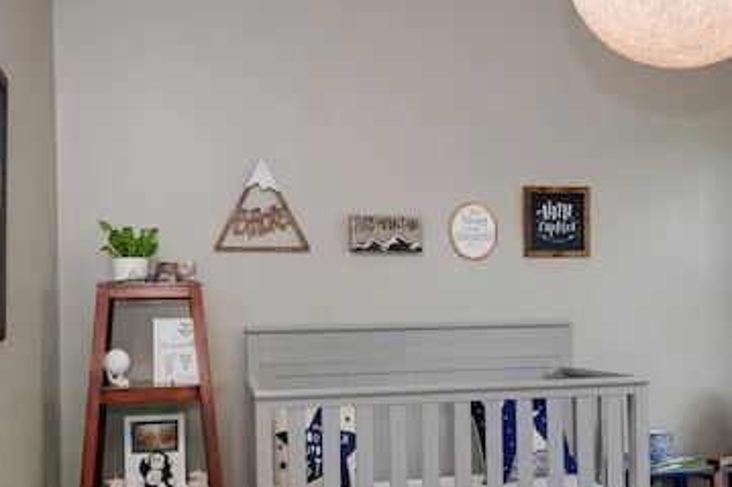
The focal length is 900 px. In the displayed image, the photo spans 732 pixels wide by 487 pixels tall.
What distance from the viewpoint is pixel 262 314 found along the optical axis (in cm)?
353

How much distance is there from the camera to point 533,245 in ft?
12.3

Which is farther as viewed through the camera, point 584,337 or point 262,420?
point 584,337

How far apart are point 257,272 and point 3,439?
137 cm

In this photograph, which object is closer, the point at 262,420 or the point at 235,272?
the point at 262,420

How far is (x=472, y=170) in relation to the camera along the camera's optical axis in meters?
3.73

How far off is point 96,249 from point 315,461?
1.14m

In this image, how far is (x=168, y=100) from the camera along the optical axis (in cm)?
352

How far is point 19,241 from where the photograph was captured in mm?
2643

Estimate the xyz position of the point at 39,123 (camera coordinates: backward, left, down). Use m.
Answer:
(-3.09, 1.07, -0.39)

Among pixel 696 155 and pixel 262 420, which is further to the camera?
pixel 696 155

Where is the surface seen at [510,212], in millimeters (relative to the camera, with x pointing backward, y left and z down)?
(-3746, -606, -127)

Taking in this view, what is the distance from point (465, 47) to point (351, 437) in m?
1.66

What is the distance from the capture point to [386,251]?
3.62 meters

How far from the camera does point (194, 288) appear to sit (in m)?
3.03

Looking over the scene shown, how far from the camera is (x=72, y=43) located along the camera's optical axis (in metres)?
3.47

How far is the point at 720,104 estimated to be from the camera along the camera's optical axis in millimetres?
3947

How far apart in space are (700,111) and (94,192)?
2558 millimetres

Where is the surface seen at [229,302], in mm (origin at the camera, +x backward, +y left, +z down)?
(-3509, 522, 230)

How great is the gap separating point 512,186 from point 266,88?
42.3 inches

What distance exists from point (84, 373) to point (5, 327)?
115 centimetres
